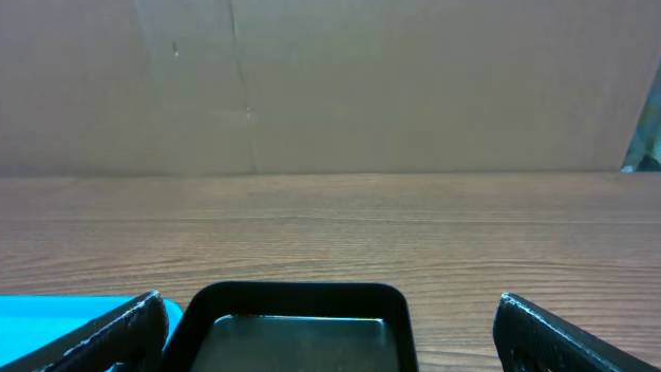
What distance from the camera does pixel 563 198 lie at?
52.1cm

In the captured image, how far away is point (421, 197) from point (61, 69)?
0.641 metres

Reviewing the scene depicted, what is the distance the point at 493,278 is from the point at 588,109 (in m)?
0.399

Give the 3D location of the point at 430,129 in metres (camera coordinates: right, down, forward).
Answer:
(0.174, -0.099, 0.597)

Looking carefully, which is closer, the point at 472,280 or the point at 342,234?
the point at 472,280

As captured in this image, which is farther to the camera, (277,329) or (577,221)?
(577,221)

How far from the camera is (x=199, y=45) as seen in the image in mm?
547

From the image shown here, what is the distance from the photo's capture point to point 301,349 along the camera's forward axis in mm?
293

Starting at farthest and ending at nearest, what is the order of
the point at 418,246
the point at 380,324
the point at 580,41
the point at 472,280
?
1. the point at 580,41
2. the point at 418,246
3. the point at 472,280
4. the point at 380,324

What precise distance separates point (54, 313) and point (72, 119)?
16.70 inches

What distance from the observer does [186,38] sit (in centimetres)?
54.3

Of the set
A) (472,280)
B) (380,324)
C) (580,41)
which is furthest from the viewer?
(580,41)

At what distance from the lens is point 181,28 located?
0.536 metres

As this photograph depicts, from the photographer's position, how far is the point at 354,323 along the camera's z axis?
315mm

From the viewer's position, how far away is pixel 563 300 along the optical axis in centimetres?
33.5

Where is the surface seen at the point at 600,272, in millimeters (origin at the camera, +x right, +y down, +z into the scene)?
(292, 93, 369)

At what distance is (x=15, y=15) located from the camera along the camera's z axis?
21.26 inches

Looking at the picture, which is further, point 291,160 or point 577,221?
point 291,160

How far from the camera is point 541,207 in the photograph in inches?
19.71

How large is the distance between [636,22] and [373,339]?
23.71 inches

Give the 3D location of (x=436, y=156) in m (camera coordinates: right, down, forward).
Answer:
(0.192, -0.053, 0.620)

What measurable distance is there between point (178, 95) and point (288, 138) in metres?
0.202

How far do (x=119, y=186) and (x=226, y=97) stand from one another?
262 millimetres
